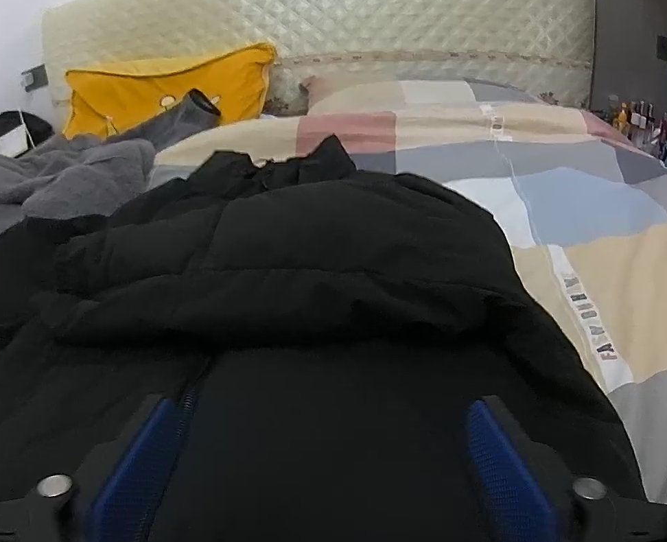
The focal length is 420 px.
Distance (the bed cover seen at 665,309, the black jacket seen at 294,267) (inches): 14.9
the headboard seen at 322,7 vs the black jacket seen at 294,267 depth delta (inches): 26.1
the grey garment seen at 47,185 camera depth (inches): 20.4
